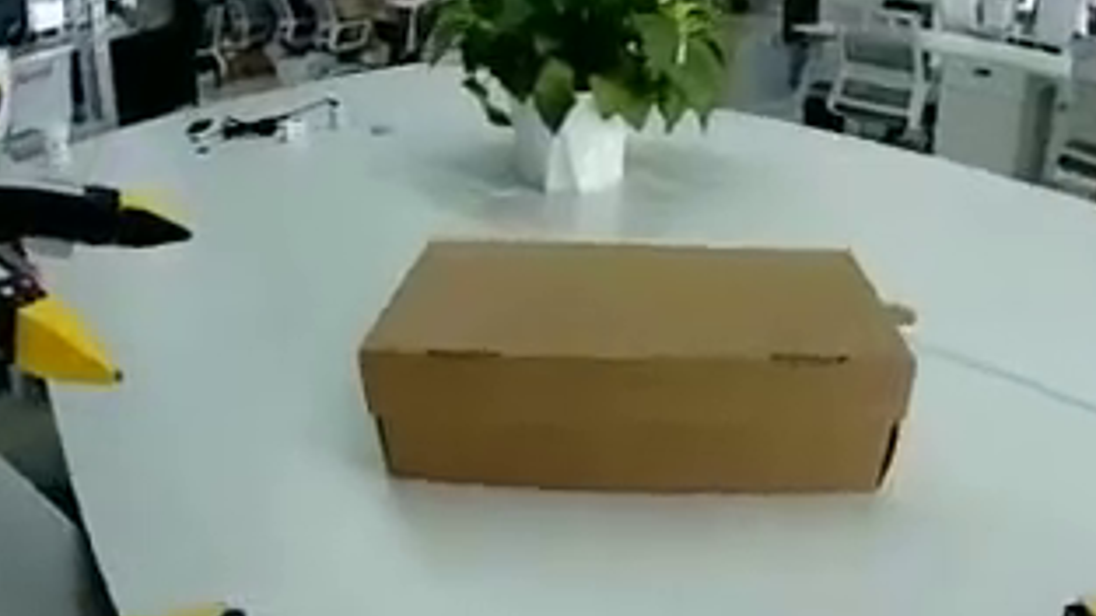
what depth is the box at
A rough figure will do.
It's 37 centimetres away.

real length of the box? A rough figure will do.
30 centimetres.

